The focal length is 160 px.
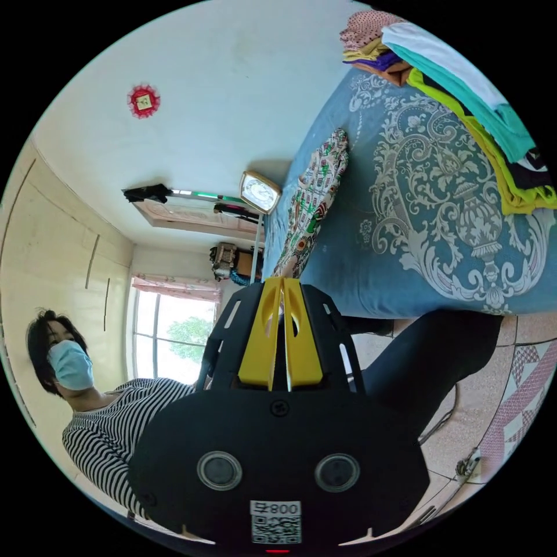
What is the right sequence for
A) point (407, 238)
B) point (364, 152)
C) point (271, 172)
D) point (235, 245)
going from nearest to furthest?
point (407, 238)
point (364, 152)
point (271, 172)
point (235, 245)

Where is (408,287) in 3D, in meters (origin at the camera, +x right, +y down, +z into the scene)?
(0.236, 0.008, 0.246)

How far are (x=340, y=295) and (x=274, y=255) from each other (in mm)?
986

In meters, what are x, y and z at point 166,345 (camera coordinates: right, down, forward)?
(-3.037, 1.648, 3.489)

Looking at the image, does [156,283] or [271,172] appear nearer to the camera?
[271,172]

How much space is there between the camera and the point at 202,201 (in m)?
1.727

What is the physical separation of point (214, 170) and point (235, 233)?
161.1 cm

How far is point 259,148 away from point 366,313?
139.6cm

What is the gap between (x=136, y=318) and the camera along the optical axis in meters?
3.306

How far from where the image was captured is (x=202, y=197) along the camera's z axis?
67.09 inches

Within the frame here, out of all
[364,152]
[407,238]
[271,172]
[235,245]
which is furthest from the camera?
[235,245]

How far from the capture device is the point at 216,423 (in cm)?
3.9

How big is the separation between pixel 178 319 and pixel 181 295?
0.676 m

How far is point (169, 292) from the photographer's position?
3462 mm

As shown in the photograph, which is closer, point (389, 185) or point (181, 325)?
point (389, 185)

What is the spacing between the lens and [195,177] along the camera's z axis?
1.390 meters

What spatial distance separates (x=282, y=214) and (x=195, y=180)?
1115 millimetres

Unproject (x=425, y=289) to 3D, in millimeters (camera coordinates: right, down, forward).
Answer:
(245, 11, 211)

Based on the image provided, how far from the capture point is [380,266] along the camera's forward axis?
32.1 cm

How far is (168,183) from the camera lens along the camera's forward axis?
1419 millimetres

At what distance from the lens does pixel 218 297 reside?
3.777 m

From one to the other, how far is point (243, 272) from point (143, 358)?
3816 mm

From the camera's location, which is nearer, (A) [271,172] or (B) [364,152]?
(B) [364,152]
